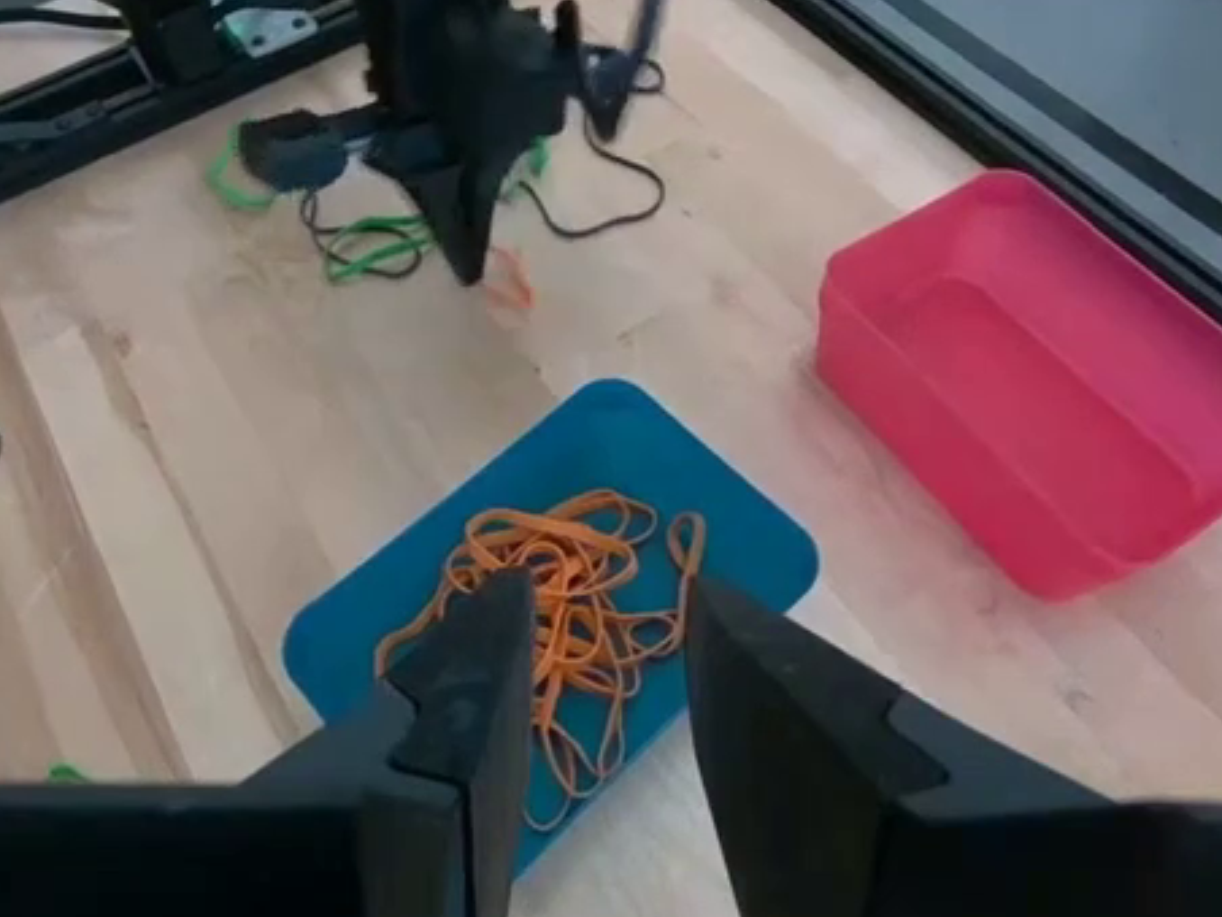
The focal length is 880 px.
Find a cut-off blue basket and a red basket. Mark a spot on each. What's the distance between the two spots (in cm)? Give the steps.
Cut-off blue basket: at (612, 444), depth: about 40.8 cm
Red basket: at (1085, 417), depth: about 43.2 cm
Offset across the image: about 23.8 cm
Depth offset = 43.2 - 40.8 = 2.4 cm
Distance = sqrt(offset across the image^2 + depth offset^2) = sqrt(23.8^2 + 2.4^2) = 23.9 cm
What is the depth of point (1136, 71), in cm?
182.2
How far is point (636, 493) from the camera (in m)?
0.419
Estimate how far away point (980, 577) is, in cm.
39.8
